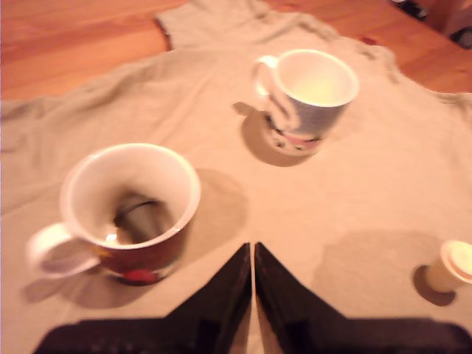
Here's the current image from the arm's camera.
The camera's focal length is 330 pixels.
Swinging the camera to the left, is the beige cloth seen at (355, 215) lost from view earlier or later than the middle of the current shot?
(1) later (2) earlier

(2) earlier

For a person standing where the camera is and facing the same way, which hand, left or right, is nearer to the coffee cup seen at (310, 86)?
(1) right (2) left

(1) right

